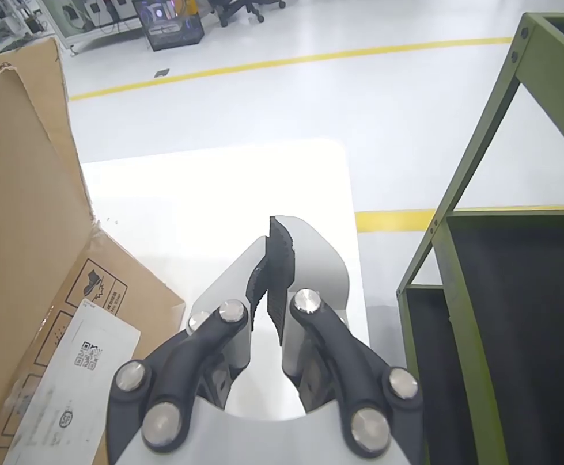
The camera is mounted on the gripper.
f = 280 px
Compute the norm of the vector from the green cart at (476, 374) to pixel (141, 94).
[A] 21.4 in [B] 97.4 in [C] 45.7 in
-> [B] 97.4 in
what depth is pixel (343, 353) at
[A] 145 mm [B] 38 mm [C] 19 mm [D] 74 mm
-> [D] 74 mm
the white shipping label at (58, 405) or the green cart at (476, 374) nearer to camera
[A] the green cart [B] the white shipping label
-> [B] the white shipping label
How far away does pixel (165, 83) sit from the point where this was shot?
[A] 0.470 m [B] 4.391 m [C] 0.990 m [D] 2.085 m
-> [D] 2.085 m
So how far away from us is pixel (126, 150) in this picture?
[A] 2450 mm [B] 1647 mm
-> [B] 1647 mm
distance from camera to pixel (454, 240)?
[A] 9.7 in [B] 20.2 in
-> [B] 20.2 in
